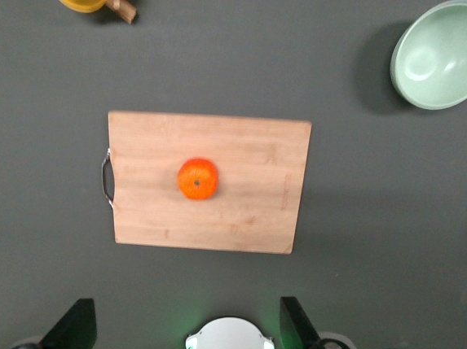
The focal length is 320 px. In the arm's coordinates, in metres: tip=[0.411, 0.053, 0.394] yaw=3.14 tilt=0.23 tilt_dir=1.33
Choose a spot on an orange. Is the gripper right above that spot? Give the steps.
Orange: at (198, 175)
Where the gripper would land: (213, 168)
Offset right in the picture ≈ -0.023 m
Offset up in the picture ≈ -0.005 m
Picture right, in the arm's axes = (cos(yaw), sin(yaw)) = (cos(3.14), sin(3.14)) = (-1.000, 0.002)
Picture up, in the arm's axes = (-sin(yaw), cos(yaw)) = (-0.002, -1.000)
Move = offset right · picture right + offset up · picture up = -0.023 · (-1.000, 0.002) + (-0.005) · (-0.002, -1.000) = (0.023, 0.005) m
Target = tip + move = (0.411, 0.053) + (0.023, 0.005) = (0.434, 0.058) m
Length of the move = √(0.023² + 0.005²) = 0.024 m
Lined up (within 0.02 m)? 0.024 ≥ 0.02, so no
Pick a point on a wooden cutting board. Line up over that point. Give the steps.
Wooden cutting board: at (257, 154)
Where the gripper would land: (213, 168)
Offset right in the picture ≈ 0.072 m
Offset up in the picture ≈ 0.017 m
Picture right, in the arm's axes = (cos(yaw), sin(yaw)) = (cos(3.14), sin(3.14)) = (-1.000, 0.002)
Picture up, in the arm's axes = (-sin(yaw), cos(yaw)) = (-0.002, -1.000)
Move = offset right · picture right + offset up · picture up = 0.072 · (-1.000, 0.002) + 0.017 · (-0.002, -1.000) = (-0.072, -0.017) m
Target = tip + move = (0.411, 0.053) + (-0.072, -0.017) = (0.339, 0.036) m
Length of the move = √((-0.072)² + (-0.017)²) = 0.074 m
Already lined up (within 0.02 m)? 0.074 ≥ 0.02, so no
